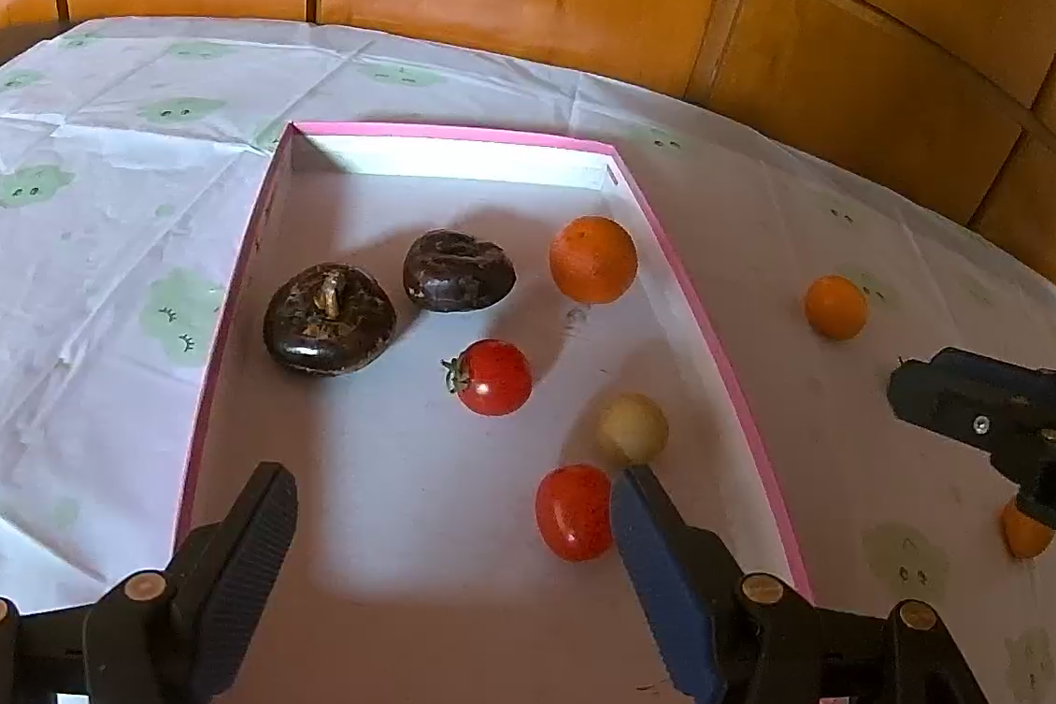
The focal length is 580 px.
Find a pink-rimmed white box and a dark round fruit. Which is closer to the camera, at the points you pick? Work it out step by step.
Pink-rimmed white box: at (427, 660), depth ~ 14.6 cm
Dark round fruit: at (328, 322), depth ~ 19.9 cm
Comparison: 14.6 < 19.9
Closer to the camera: pink-rimmed white box
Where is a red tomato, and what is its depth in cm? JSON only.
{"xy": [573, 499], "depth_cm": 16.6}
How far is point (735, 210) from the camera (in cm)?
34.8
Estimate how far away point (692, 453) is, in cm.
20.7
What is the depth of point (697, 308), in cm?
22.9
